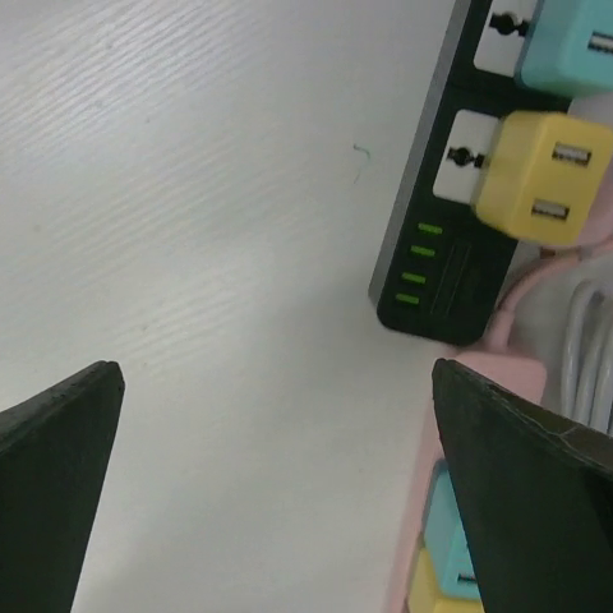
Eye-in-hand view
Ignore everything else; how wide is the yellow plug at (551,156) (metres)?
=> roughly 0.039 m
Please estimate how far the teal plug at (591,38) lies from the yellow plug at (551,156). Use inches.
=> Roughly 1.4 in.
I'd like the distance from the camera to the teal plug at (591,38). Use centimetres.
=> Depth: 16.1 cm.
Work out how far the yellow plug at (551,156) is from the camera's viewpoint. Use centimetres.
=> 17.3 cm.
